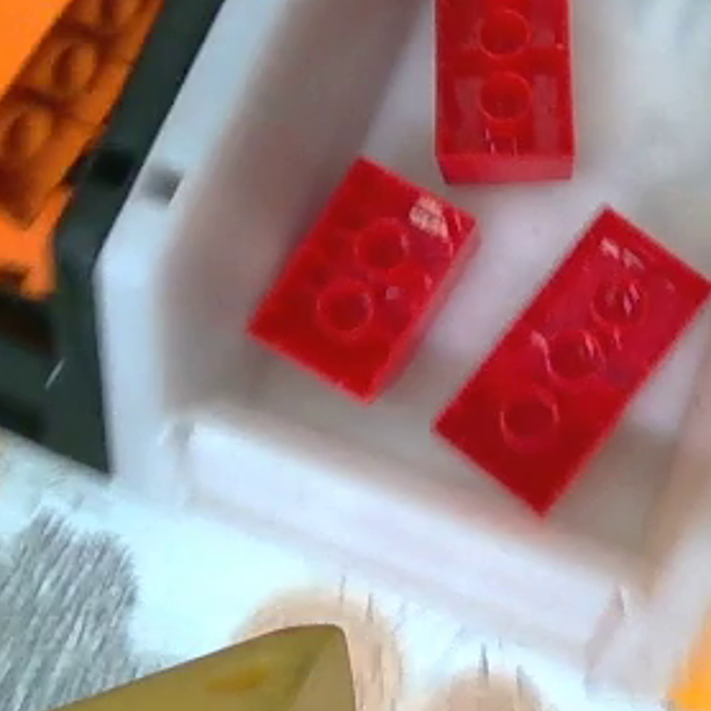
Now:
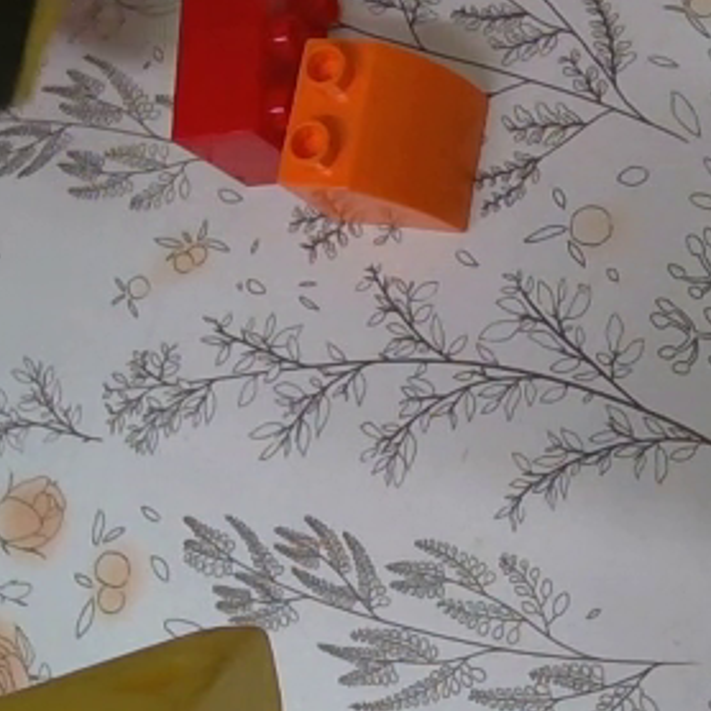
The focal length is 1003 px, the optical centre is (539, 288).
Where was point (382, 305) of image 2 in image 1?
out of view
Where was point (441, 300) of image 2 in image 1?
out of view
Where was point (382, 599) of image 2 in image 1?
out of view
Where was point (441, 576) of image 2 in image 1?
out of view
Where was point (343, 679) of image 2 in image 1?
out of view
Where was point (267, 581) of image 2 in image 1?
out of view
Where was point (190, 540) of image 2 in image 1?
out of view
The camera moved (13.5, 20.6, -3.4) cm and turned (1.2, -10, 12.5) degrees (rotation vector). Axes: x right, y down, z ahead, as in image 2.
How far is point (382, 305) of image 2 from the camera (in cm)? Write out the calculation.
Match in image 1: out of view, so can't triangulate
Depth by eye ≈ 22.0 cm
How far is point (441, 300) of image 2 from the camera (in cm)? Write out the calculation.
Match in image 1: out of view, so can't triangulate
Depth by eye ≈ 21.7 cm
